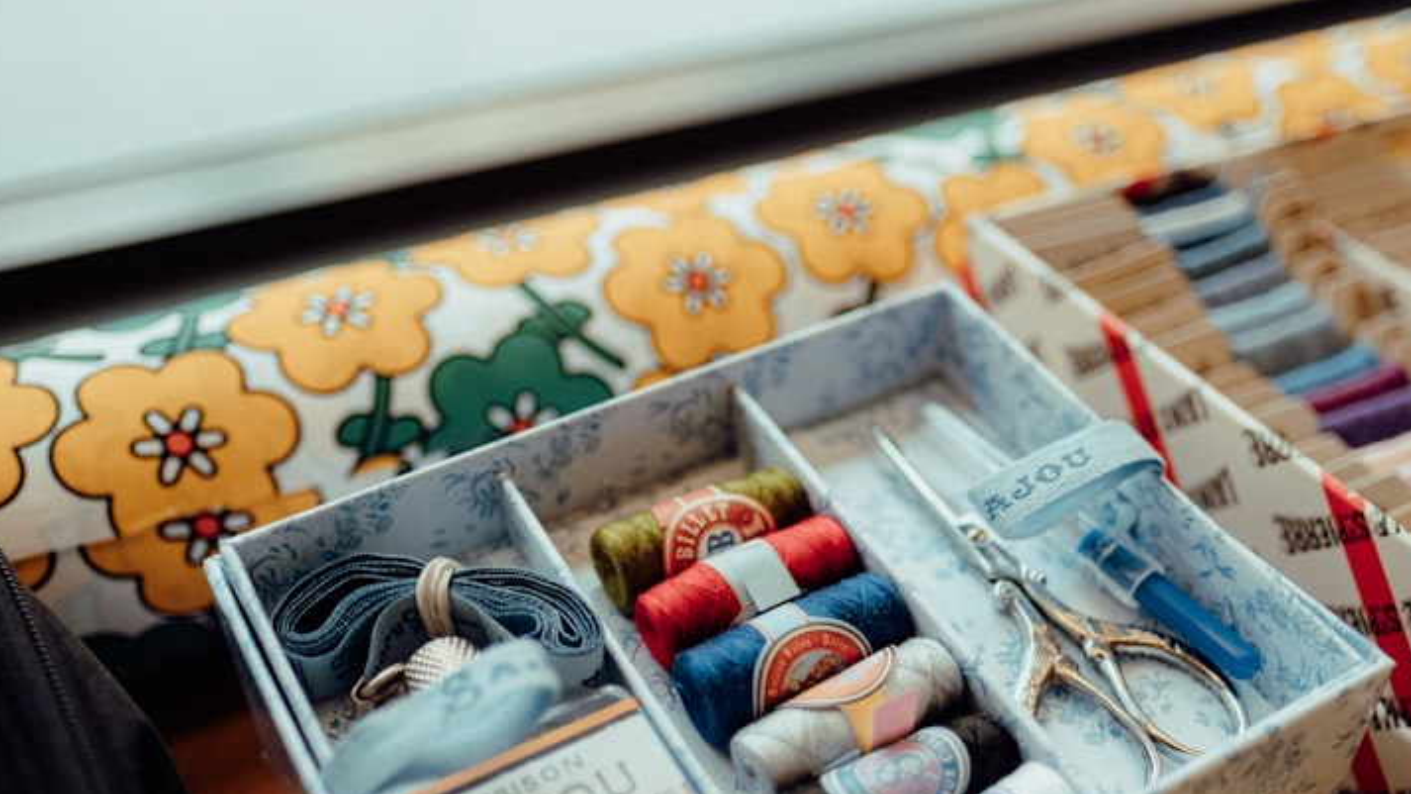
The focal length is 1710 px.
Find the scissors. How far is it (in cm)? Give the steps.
Pixel: (1065, 628)
Edges: (871, 430), (1200, 751)
Size in pixels = sqrt((1200 - 871)**2 + (751 - 430)**2) = 460 px
Actual size ~ 10.5 cm
Depth = focal length * actual size / size in pixels = 1710 * 10.5 / 460 = 39.0 cm
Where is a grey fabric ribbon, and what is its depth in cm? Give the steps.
Pixel: (422, 608)
Edges: (272, 620), (596, 620)
Size in pixels = 596 - 272 = 324 px
Actual size ~ 7.0 cm
Depth = focal length * actual size / size in pixels = 1710 * 7.0 / 324 = 36.9 cm
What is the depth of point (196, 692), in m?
0.475
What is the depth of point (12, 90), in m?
0.491
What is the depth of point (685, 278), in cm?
49.4
